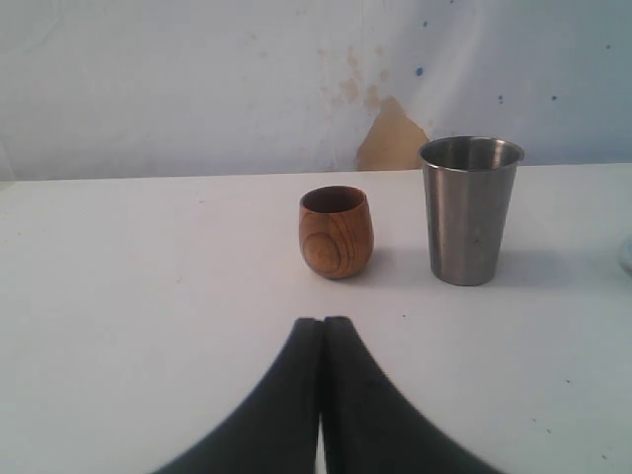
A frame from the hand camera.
Operator: Give me the longest visible dimension of the wooden cup seen at column 334, row 224.
Robot: 0.097 metres
Operator: Grasp planning: width of the wooden cup seen at column 334, row 224?
Robot: 0.069 metres
